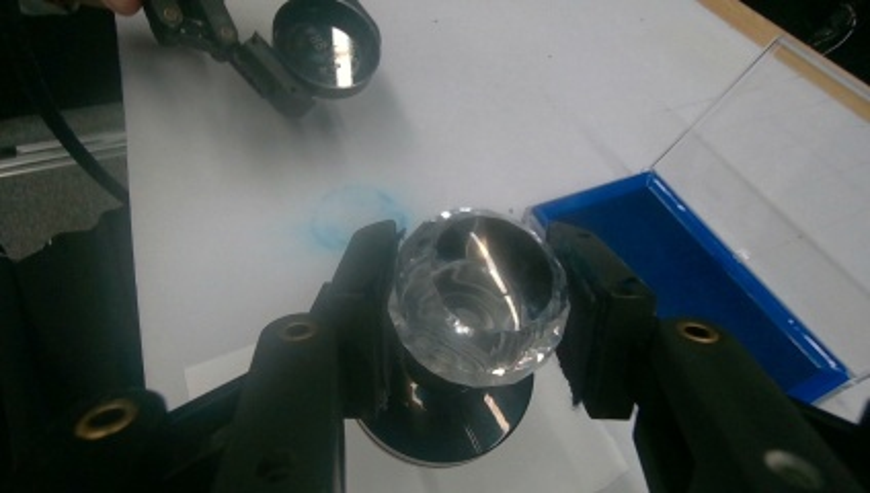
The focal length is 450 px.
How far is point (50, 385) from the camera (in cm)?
21.7
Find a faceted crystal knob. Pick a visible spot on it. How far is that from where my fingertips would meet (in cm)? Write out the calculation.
Where the fingertips would meet: pixel (469, 272), depth: about 11.2 cm
Faceted crystal knob: pixel (479, 298), depth: about 8.8 cm
Forward = object depth - fingertip depth = 8.8 - 11.2 = -2.4 cm
Right of the fingertips: about 0.0 cm
Down from the fingertips: about 0.4 cm
Total distance = sqrt(forward^2 + right^2 + down^2) = sqrt((-2.4)^2 + 0.0^2 + 0.4^2) = 2.4 cm
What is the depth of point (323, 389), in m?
0.06
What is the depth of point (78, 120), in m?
1.13
